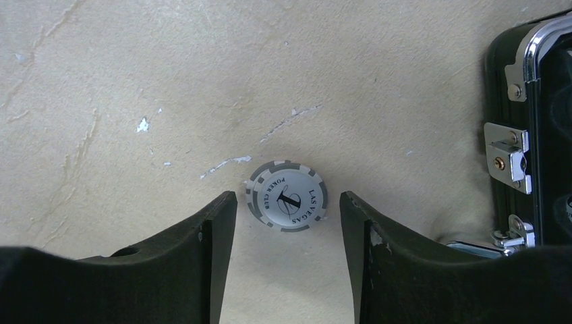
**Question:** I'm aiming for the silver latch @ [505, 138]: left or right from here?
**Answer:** Looks like right.

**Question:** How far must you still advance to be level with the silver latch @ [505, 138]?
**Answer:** 5 millimeters forward.

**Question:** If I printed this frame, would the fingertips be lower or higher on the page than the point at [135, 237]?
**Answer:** In the frame, the fingertips appear higher than the point at [135, 237].

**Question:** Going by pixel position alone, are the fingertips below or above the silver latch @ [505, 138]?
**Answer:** The fingertips appear below the silver latch @ [505, 138] in the image.

